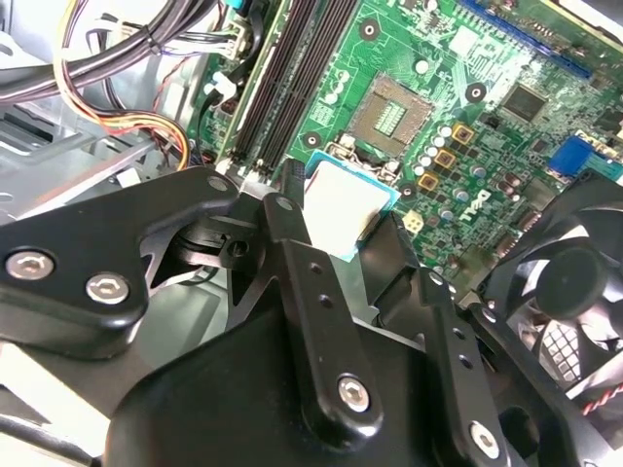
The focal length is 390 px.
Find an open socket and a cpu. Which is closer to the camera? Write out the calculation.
Open socket: pixel (390, 118), depth ≈ 24.6 cm
Cpu: pixel (343, 202), depth ≈ 15.4 cm
Comparison: 15.4 < 24.6
Closer: cpu
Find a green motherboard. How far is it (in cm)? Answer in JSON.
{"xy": [507, 185], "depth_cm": 25.8}
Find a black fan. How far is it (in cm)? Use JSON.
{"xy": [574, 292], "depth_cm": 17.1}
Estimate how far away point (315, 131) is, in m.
0.26
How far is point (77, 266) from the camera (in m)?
0.07
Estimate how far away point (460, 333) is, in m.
0.10
